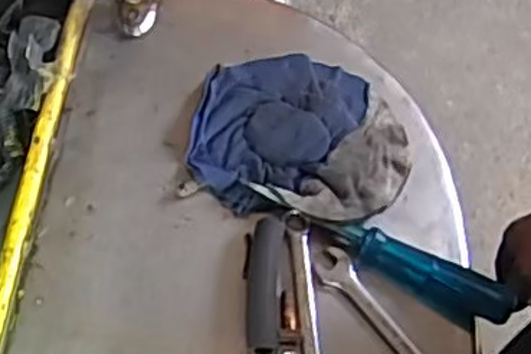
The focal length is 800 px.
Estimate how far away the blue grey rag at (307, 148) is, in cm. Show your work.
Edge pixels: (186, 146), (409, 145)
True size across the line of sight ≈ 17.2 cm
Apparent size = √((409 - 186)² + (146 - 145)²) = 223 px
Depth = focal length × true size / apparent size = 800 × 17.2 / 223 = 61.7 cm
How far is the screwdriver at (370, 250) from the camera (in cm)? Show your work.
Edge pixels: (247, 184), (518, 310)
True size across the line of sight ≈ 21.1 cm
Apparent size = √((518 - 247)² + (310 - 184)²) = 299 px
Depth = focal length × true size / apparent size = 800 × 21.1 / 299 = 56.5 cm
